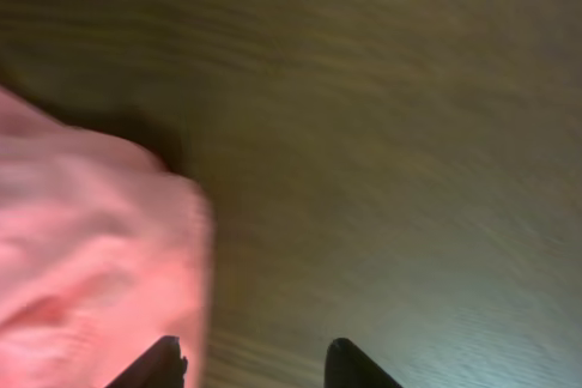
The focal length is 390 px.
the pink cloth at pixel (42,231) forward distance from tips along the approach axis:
0.08 metres
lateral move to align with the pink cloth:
Left by 0.09 metres
